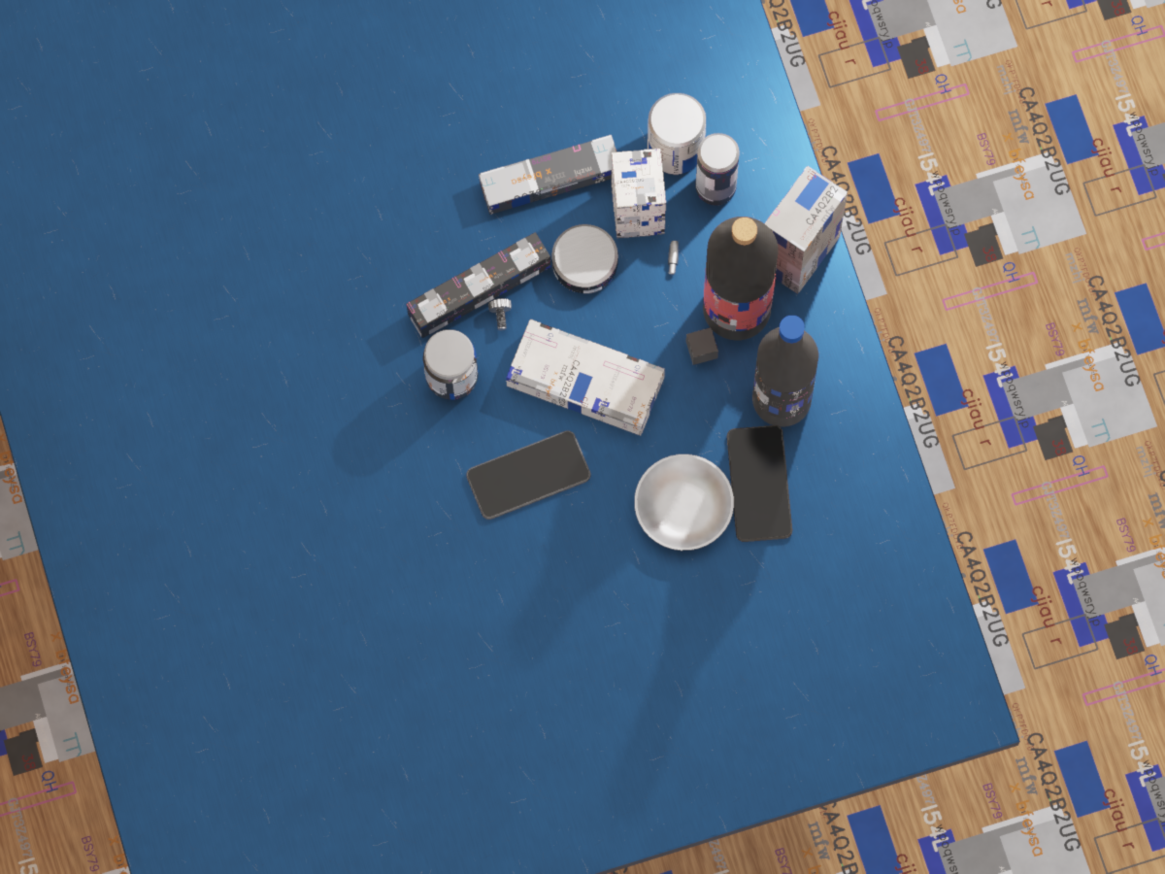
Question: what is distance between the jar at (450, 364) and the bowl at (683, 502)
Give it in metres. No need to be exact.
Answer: 0.3m.

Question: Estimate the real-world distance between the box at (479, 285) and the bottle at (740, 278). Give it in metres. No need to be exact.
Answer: 0.4m.

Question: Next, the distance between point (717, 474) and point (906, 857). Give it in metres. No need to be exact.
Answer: 0.8m.

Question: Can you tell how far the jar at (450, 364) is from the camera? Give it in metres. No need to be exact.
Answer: 5.0m.

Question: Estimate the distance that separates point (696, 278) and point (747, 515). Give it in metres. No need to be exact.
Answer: 0.3m.

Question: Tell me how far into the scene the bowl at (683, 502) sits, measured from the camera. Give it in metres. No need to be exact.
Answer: 5.1m.

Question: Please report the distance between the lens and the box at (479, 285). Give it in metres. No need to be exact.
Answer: 5.1m.

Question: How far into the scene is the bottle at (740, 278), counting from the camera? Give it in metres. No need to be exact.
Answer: 4.9m.

